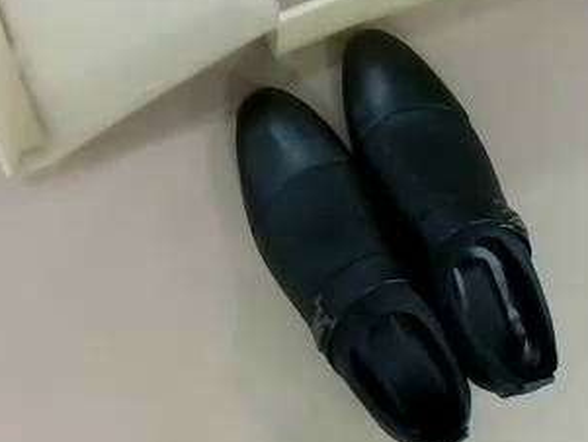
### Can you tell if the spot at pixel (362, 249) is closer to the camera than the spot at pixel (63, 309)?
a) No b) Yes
b

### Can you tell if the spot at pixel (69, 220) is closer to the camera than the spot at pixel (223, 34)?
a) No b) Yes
a

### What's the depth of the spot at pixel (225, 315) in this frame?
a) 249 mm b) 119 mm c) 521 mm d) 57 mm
c

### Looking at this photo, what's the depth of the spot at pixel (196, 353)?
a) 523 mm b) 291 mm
a

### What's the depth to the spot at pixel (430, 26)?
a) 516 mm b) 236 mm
a

